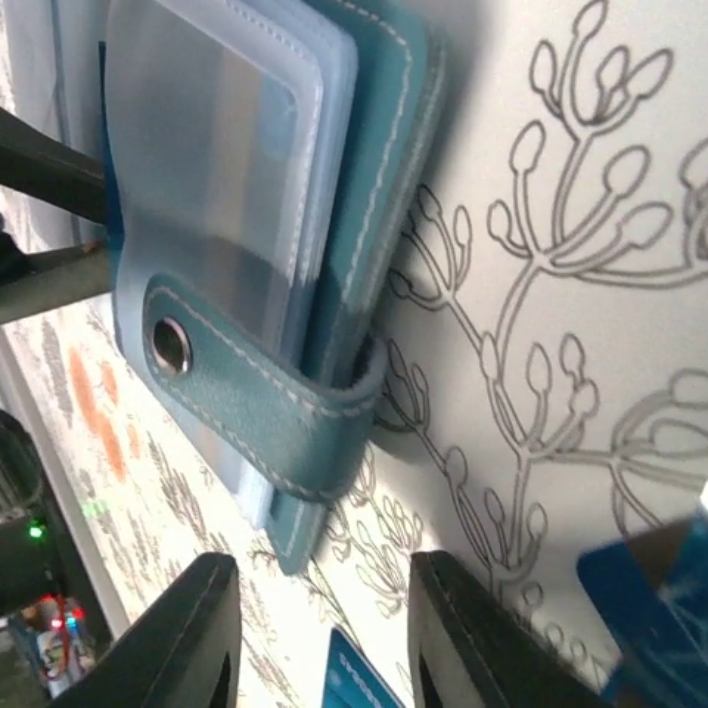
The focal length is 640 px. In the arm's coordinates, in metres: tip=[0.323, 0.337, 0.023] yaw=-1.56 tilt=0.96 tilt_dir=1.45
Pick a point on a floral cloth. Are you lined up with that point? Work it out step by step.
Floral cloth: at (679, 205)
Spot straight below the gripper: (402, 552)
Error right in the image ≈ 0.037 m
Error up in the image ≈ 0.058 m
Image right, in the arm's axes = (cos(yaw), sin(yaw)) = (cos(-1.56), sin(-1.56)) = (0.011, -1.000)
Image up, in the arm's axes = (-sin(yaw), cos(yaw)) = (1.000, 0.011)
Move = error right * image right + error up * image up = 0.037 * (0.011, -1.000) + 0.058 * (1.000, 0.011) = (0.058, -0.036) m
New position = tip + move = (0.323, 0.337) + (0.058, -0.036) = (0.381, 0.301) m
Length of the move = sqrt(0.058^2 + (-0.036)^2) = 0.068 m
Lined up (within 0.02 m)? 0.068 >= 0.02, so no
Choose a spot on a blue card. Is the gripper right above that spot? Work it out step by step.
Blue card: at (345, 677)
Spot straight below the gripper: (402, 552)
Error right in the image ≈ -0.016 m
Error up in the image ≈ -0.041 m
Image right, in the arm's axes = (cos(yaw), sin(yaw)) = (cos(-1.56), sin(-1.56)) = (0.011, -1.000)
Image up, in the arm's axes = (-sin(yaw), cos(yaw)) = (1.000, 0.011)
Move = error right * image right + error up * image up = -0.016 * (0.011, -1.000) + (-0.041) * (1.000, 0.011) = (-0.041, 0.016) m
New position = tip + move = (0.323, 0.337) + (-0.041, 0.016) = (0.282, 0.353) m
Length of the move = sqrt((-0.041)^2 + 0.016^2) = 0.044 m
Lined up (within 0.02 m)? 0.044 >= 0.02, so no
